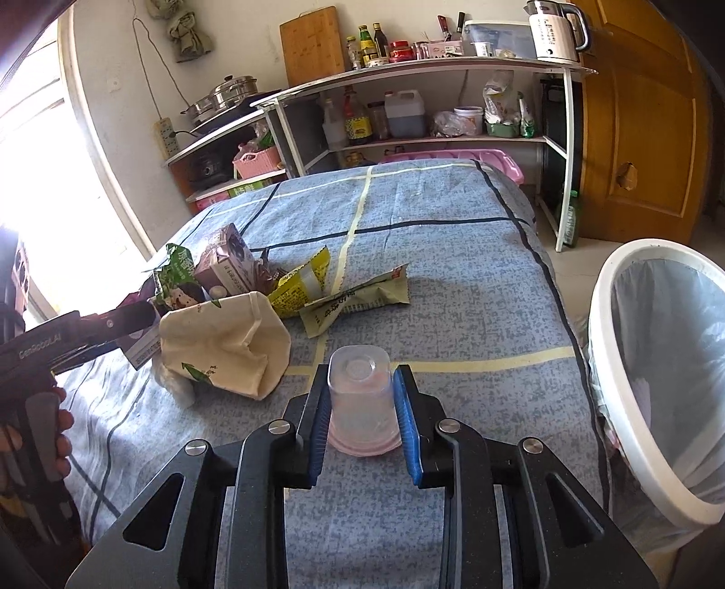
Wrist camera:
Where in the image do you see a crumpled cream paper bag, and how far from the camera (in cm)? (226, 344), 16.2cm
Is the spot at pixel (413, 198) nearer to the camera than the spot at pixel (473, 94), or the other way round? spot at pixel (413, 198)
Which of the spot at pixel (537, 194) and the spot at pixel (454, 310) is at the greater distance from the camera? spot at pixel (537, 194)
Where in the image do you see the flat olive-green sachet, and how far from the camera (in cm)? (358, 299), 18.0cm
